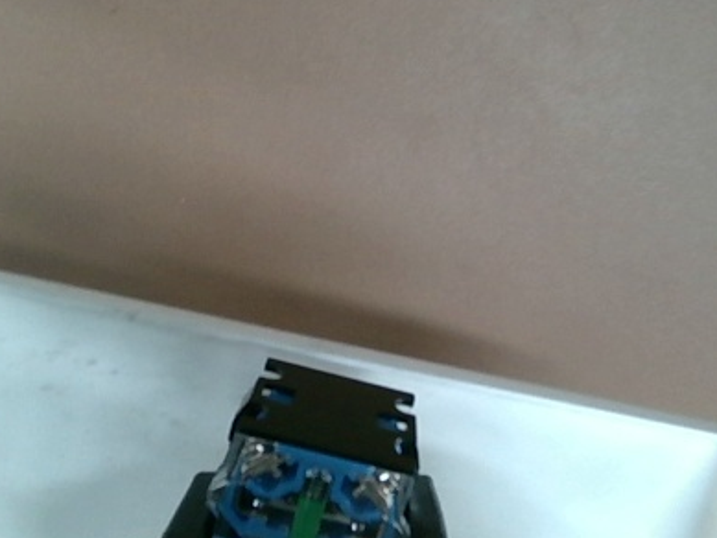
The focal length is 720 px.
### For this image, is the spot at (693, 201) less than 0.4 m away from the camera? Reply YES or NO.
YES

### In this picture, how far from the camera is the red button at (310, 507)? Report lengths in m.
It's roughly 0.129 m from the lens.

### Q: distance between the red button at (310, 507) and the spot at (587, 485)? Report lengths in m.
Somewhere around 0.132 m.

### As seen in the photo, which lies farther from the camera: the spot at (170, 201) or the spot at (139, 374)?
The more distant is the spot at (170, 201).

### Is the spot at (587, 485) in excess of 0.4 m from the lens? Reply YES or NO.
NO

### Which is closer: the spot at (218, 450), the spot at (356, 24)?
The closer one is the spot at (218, 450).

